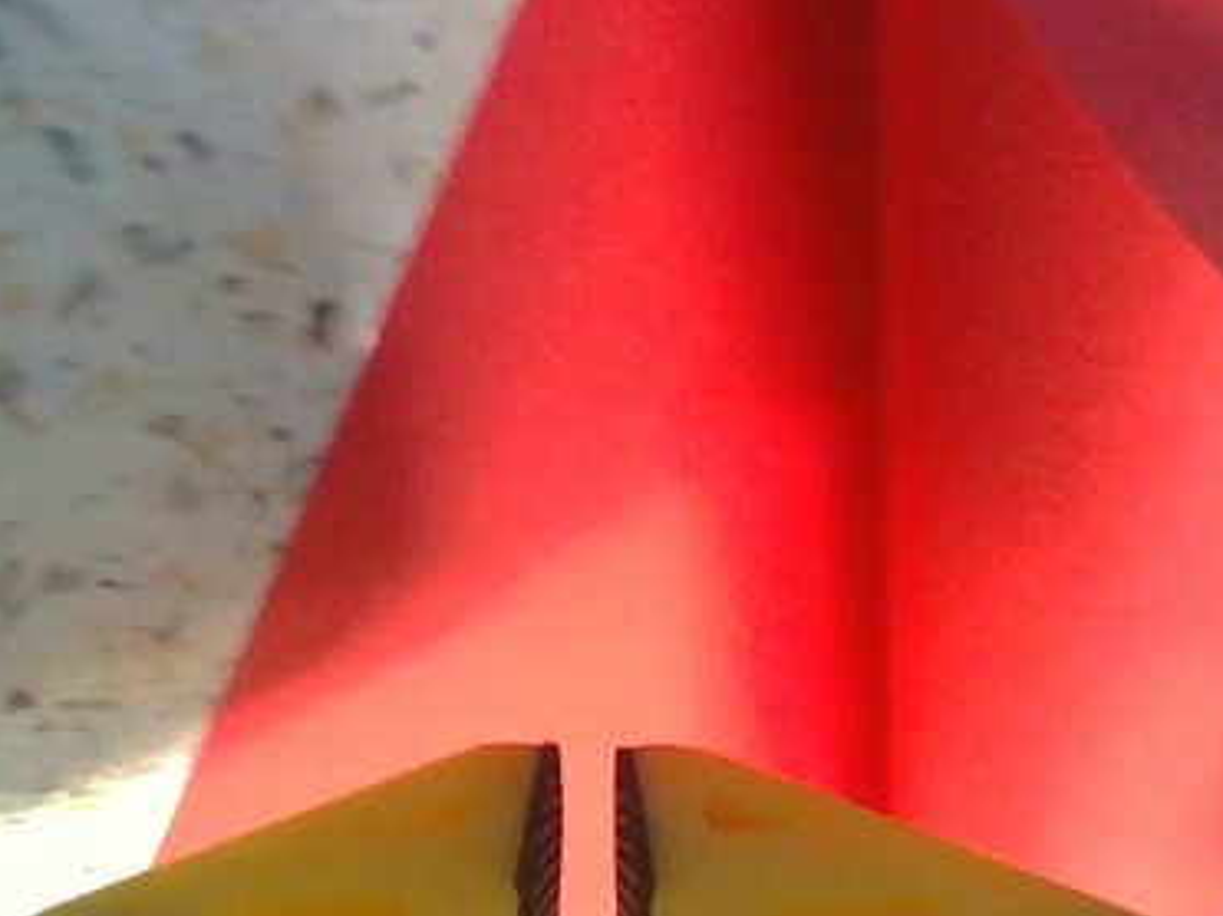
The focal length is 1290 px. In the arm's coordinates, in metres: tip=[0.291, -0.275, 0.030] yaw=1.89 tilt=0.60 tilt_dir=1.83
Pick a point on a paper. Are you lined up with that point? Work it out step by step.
Paper: pixel (835, 205)
Spot straight below the gripper: (464, 659)
Gap right in the image ≈ 0.036 m
Gap up in the image ≈ 0.033 m
Image right, in the arm's axes = (cos(yaw), sin(yaw)) = (cos(1.89), sin(1.89)) = (-0.314, 0.949)
Image up, in the arm's axes = (-sin(yaw), cos(yaw)) = (-0.949, -0.314)
Move = gap right × image right + gap up × image up = 0.036 × (-0.314, 0.949) + 0.033 × (-0.949, -0.314) = (-0.043, 0.024) m
New position = tip + move = (0.291, -0.275) + (-0.043, 0.024) = (0.248, -0.251) m
Length of the move = √((-0.043)² + 0.024²) = 0.049 m
Lined up (within 0.02 m)? 0.049 ≥ 0.02, so no
